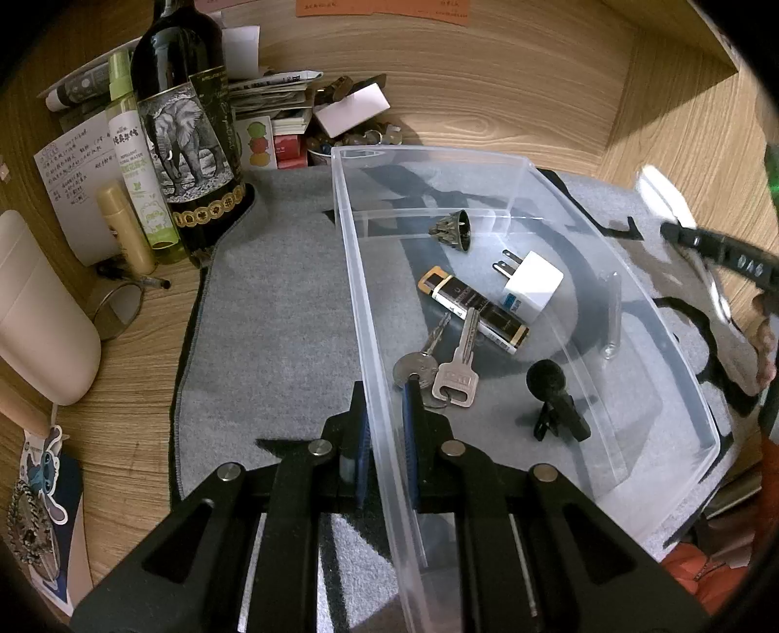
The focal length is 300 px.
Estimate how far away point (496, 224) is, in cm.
25.1
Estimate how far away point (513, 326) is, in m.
0.176
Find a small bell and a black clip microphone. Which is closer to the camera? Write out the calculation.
Small bell: at (452, 231), depth ≈ 21.9 cm
Black clip microphone: at (552, 397), depth ≈ 12.6 cm
Depths: 12.6 < 21.9
Answer: black clip microphone
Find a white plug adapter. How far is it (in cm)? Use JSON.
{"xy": [533, 285], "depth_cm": 17.4}
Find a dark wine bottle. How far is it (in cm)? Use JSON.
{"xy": [187, 127], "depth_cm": 13.0}
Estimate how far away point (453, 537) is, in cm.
11.3
